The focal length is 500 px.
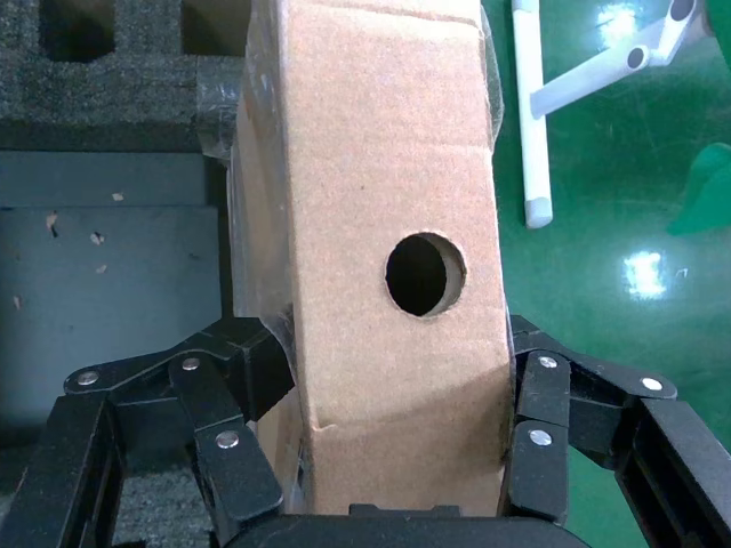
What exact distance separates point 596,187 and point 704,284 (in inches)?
15.31

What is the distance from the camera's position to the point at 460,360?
115mm

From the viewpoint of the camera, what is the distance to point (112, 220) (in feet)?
1.210

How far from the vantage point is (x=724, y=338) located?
126.1 cm

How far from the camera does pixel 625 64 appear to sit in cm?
77.2

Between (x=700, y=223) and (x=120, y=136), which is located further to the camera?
(x=700, y=223)

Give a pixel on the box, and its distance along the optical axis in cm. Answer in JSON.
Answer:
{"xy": [378, 227], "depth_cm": 11.1}

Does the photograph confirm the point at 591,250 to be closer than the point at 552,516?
No

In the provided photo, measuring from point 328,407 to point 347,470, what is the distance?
0.049 ft

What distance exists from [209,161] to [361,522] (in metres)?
0.356

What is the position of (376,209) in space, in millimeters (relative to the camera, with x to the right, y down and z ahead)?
(2, -14, 111)

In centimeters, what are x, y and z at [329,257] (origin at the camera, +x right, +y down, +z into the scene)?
(-0.8, -0.4, 10.8)

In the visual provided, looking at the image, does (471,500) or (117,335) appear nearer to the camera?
(471,500)

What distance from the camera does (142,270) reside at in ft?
1.237

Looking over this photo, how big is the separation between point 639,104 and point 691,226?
1.981 feet

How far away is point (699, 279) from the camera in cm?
122.8

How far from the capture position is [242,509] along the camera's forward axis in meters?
0.073

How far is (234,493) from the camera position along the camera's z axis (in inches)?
2.97
